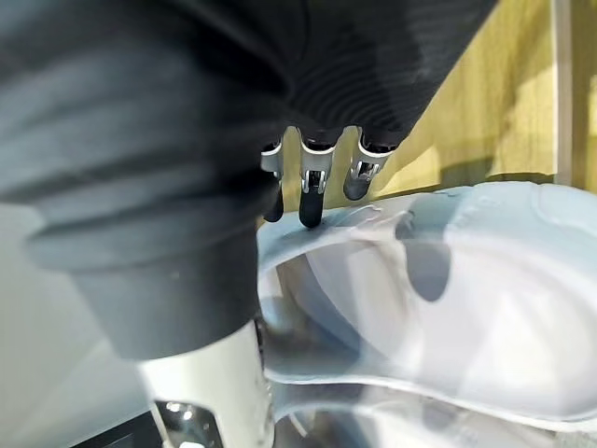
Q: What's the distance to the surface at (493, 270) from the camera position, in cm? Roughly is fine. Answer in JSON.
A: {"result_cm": 10}
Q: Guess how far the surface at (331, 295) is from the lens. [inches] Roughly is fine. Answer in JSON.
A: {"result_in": 7}
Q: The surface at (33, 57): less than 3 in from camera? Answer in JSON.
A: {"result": true}
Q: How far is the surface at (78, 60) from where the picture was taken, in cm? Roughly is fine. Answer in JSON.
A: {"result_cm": 3}
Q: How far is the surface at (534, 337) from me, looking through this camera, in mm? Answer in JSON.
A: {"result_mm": 102}
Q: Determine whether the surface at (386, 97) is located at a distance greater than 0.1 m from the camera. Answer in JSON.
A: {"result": false}
